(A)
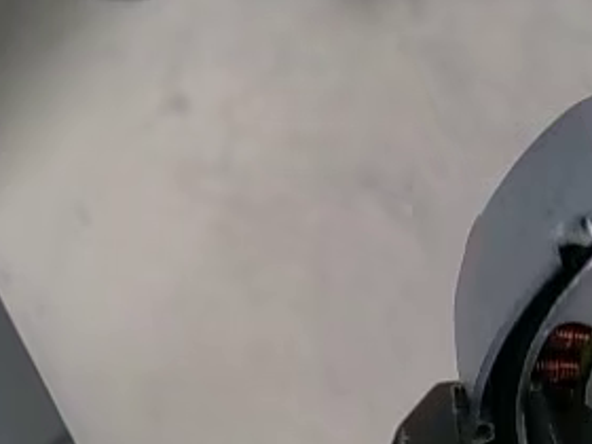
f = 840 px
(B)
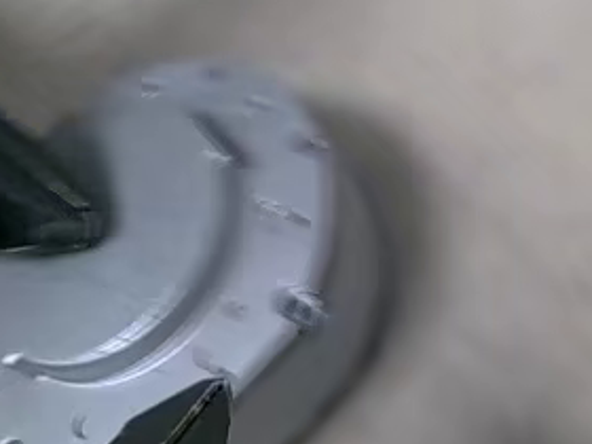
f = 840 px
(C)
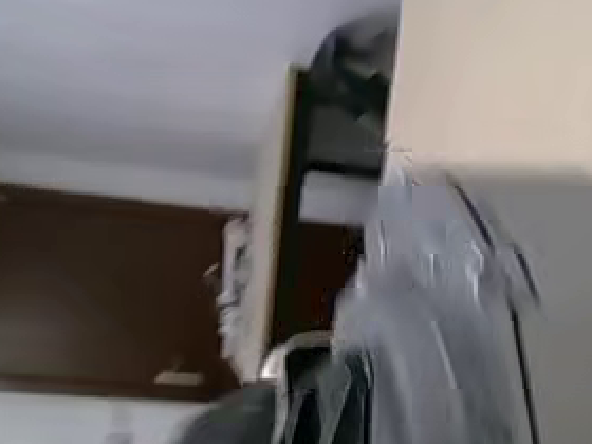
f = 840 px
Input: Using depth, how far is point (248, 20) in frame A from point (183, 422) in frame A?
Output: 4.2 inches
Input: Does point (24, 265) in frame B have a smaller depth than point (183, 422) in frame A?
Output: yes
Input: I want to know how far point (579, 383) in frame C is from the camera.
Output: 3.1 inches
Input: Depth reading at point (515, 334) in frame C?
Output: 3.2 inches
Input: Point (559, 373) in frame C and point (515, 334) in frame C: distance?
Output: 0.2 inches
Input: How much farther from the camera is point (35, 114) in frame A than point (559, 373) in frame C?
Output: 7.4 inches
